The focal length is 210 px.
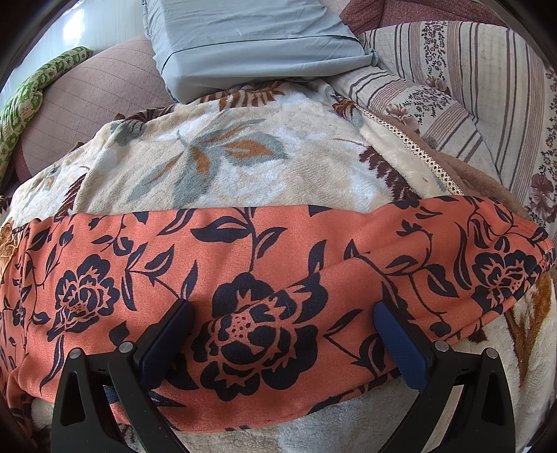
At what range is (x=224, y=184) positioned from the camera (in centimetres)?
16.6

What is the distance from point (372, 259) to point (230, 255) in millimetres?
78

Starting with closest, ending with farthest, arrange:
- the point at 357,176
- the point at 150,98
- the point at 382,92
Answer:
the point at 357,176 → the point at 382,92 → the point at 150,98

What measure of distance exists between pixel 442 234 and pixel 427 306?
0.155ft

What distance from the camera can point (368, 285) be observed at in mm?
99

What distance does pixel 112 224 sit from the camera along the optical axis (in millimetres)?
134

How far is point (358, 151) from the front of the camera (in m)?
0.208

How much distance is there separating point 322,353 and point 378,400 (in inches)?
1.59

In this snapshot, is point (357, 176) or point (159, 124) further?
point (159, 124)

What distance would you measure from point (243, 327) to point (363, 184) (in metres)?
0.144

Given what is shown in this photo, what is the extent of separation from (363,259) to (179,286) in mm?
102

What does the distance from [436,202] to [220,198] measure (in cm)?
17.2

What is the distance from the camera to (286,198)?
15.6 cm

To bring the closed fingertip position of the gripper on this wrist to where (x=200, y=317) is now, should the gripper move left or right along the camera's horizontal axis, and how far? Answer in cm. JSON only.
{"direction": "left", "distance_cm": 4.4}

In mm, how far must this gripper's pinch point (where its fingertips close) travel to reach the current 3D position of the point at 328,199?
79

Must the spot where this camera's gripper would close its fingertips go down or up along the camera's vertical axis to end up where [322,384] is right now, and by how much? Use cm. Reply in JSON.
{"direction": "down", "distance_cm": 2.8}

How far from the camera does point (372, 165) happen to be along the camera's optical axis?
7.65 inches

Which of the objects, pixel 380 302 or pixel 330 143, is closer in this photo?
pixel 380 302

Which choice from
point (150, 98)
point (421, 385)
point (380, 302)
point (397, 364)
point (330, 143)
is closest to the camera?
point (421, 385)

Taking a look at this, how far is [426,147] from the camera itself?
200 millimetres

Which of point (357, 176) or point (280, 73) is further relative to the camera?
point (280, 73)

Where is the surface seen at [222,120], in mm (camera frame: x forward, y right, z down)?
(221, -72, -142)

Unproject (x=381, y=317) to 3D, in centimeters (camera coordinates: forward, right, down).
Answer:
(9.2, 4.8, 3.8)

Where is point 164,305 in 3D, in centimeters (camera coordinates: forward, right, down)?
(10.5, -6.7, 3.8)

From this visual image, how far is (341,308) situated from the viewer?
0.094 metres

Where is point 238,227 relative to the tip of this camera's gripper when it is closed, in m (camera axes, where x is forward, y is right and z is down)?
(0.004, -0.029, -0.043)

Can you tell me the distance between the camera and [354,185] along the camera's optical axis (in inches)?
6.58
